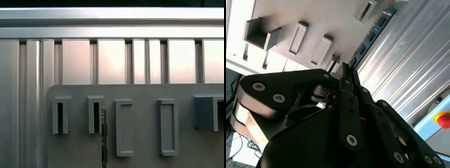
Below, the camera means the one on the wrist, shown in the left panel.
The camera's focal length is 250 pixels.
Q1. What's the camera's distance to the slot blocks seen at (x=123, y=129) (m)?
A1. About 0.264 m.

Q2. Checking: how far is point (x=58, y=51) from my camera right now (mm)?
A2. About 280 mm.

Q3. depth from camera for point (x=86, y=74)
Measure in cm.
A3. About 27.7 cm.

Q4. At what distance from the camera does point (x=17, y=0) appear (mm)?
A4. About 1079 mm.

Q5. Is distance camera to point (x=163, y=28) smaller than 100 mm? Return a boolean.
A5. False

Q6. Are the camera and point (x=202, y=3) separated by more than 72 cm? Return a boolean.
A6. True

